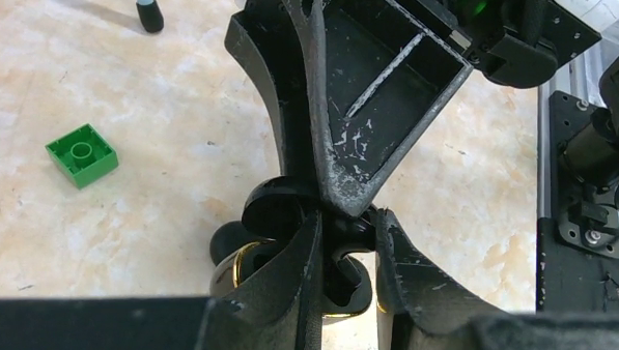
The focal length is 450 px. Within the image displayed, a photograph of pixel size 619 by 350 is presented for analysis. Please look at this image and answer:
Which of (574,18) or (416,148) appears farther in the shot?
(416,148)

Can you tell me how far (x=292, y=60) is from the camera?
0.201 metres

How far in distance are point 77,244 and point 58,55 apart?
17.0 centimetres

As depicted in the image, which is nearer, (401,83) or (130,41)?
(401,83)

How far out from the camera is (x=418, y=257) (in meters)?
0.100

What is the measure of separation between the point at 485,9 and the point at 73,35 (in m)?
0.340

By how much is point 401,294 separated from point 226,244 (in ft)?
0.810

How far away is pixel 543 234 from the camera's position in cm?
39.9

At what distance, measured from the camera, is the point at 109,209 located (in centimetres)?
33.3

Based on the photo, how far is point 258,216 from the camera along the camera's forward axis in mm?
162

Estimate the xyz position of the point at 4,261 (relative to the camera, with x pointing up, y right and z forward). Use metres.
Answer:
(-0.055, -0.192, 0.303)

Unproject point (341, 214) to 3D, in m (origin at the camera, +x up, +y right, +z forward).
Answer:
(-0.012, 0.010, 0.139)

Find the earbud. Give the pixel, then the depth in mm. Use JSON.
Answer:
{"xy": [348, 236], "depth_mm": 141}

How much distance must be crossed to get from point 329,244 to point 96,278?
22.4 centimetres

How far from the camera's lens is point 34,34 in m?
0.393

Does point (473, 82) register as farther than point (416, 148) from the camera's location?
Yes

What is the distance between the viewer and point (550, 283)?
1.233 feet

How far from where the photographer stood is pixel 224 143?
1.242ft
